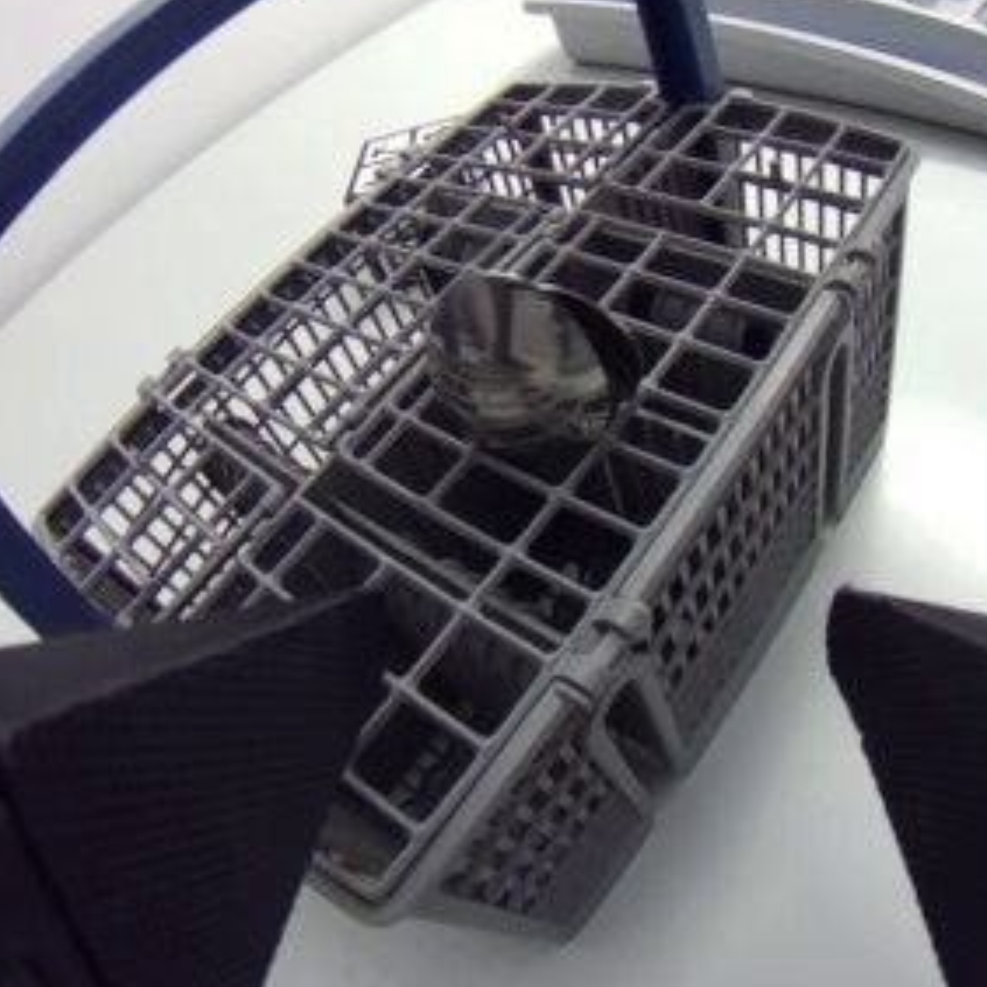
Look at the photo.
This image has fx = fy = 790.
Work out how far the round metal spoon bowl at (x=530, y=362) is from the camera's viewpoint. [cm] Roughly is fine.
That's 14 cm.
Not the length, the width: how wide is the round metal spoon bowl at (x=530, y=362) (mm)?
roughly 37 mm
